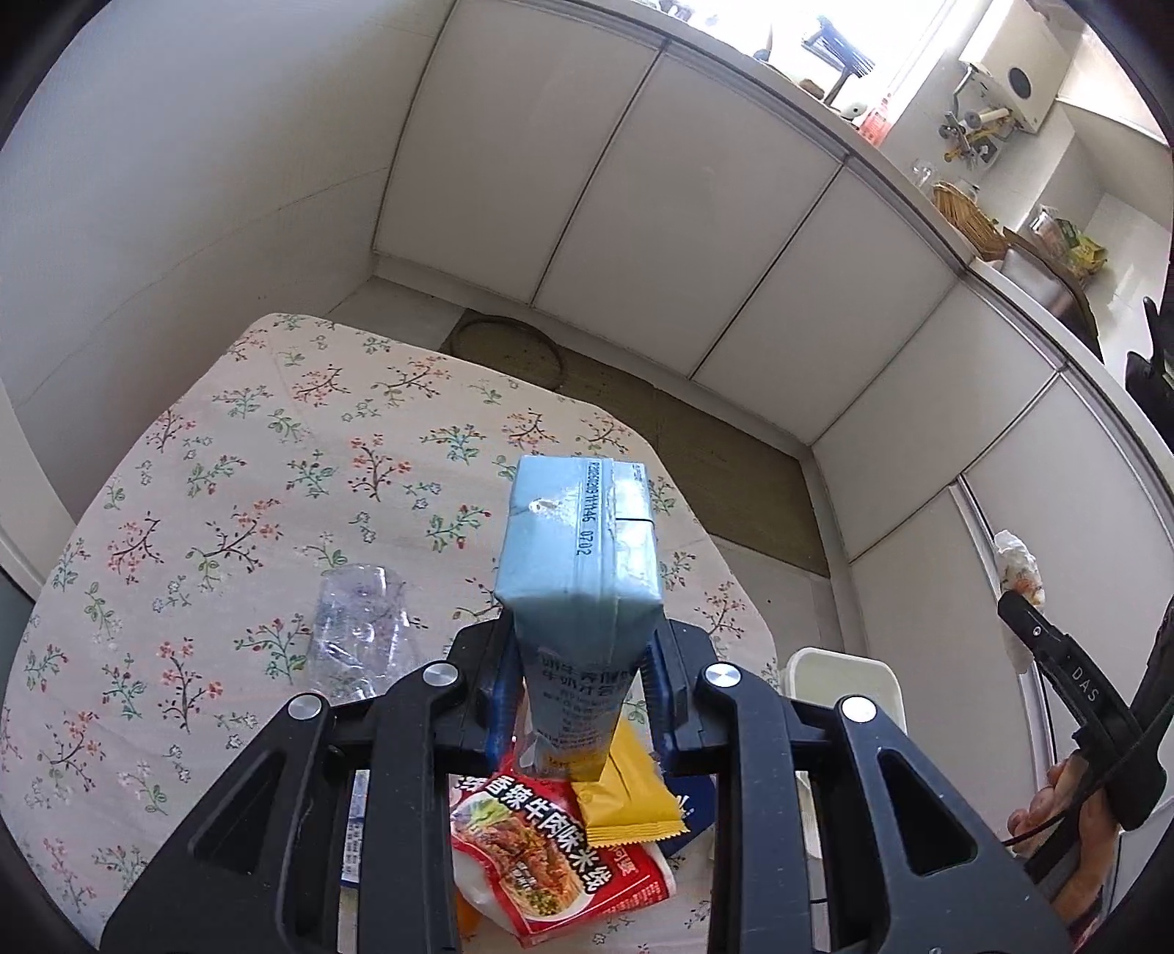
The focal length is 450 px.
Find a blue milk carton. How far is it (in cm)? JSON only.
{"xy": [577, 571], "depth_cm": 8.8}
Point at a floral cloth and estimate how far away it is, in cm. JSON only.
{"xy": [323, 445], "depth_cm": 31.8}
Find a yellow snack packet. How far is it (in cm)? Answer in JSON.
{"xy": [629, 806], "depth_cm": 17.7}
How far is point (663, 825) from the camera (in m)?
0.18
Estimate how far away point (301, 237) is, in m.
0.56
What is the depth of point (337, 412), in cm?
34.3
